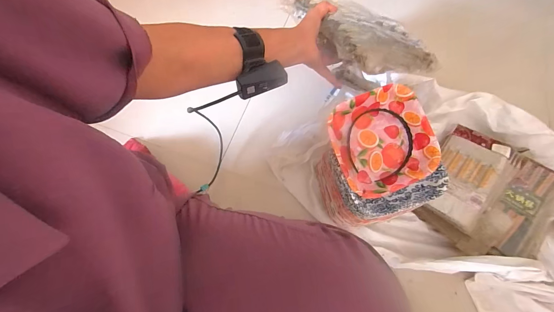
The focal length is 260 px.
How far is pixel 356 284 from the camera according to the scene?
0.585ft

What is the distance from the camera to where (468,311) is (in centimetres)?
56.4

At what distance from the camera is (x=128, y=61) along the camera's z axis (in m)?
0.221

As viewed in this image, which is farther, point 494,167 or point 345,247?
point 494,167

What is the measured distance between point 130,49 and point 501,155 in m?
0.754

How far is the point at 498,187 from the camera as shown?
58.0 centimetres

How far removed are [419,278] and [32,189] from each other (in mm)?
682

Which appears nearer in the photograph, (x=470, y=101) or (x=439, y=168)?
(x=439, y=168)

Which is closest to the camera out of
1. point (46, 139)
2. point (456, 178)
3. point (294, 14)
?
point (46, 139)

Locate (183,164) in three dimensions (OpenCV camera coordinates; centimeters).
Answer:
(-23.3, 2.1, 65.4)

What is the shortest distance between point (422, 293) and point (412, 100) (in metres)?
0.422

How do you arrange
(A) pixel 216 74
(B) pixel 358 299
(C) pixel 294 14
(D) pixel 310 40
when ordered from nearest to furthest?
(B) pixel 358 299 → (A) pixel 216 74 → (D) pixel 310 40 → (C) pixel 294 14

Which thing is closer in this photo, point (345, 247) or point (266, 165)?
point (345, 247)

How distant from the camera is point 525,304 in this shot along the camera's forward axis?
56.9 centimetres

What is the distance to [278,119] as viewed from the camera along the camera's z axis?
69.2 centimetres

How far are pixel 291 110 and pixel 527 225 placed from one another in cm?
58.2

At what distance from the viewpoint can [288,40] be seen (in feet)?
1.377

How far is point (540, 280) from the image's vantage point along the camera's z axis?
21.47 inches

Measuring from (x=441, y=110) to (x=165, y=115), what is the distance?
725 millimetres

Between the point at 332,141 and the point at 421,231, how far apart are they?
0.348 m

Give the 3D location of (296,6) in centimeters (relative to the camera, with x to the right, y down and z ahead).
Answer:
(4.0, -29.9, 52.2)

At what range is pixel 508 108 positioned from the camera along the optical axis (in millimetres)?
652

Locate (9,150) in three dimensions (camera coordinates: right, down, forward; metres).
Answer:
(-0.127, -0.003, 0.125)
